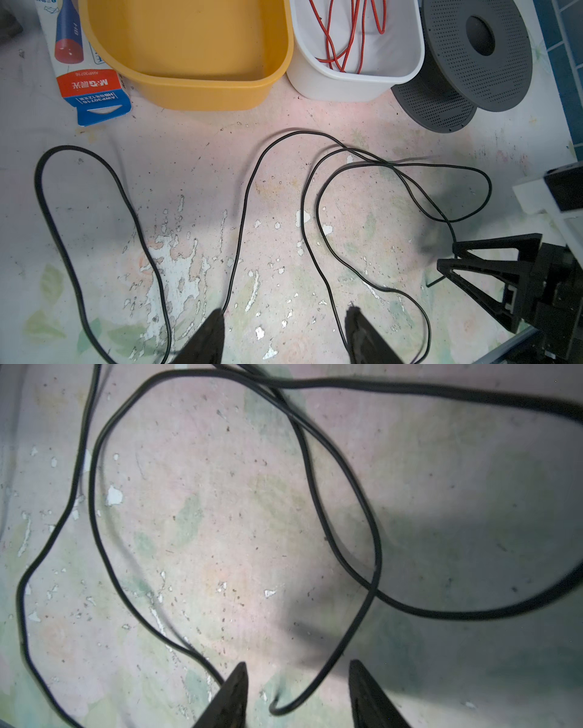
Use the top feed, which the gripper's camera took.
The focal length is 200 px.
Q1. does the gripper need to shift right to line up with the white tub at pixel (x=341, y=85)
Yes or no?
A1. yes

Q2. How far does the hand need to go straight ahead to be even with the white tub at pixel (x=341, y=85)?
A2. about 18.7 centimeters

